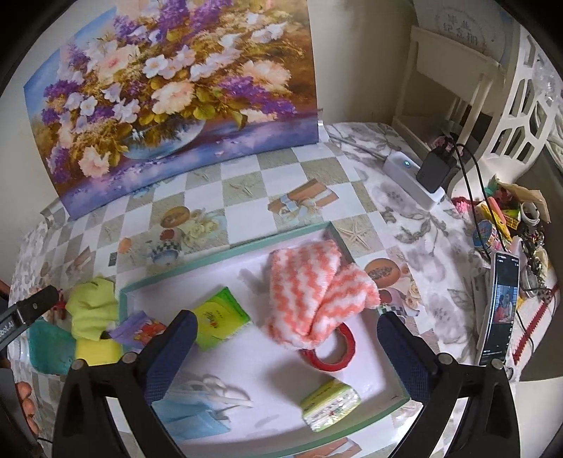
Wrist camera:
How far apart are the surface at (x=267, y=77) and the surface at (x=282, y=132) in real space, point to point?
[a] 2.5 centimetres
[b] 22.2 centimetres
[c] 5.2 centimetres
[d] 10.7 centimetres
[d] 10.7 centimetres
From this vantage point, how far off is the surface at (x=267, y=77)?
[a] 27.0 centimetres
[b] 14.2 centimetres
[a] 27.0 centimetres
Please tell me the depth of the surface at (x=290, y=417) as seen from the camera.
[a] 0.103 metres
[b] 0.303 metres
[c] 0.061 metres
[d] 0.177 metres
[d] 0.177 metres
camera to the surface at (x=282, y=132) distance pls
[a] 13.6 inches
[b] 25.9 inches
[a] 13.6 inches
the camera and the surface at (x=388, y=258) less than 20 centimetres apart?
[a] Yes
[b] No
[b] No
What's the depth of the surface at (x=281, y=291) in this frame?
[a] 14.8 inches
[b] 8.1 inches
[b] 8.1 inches
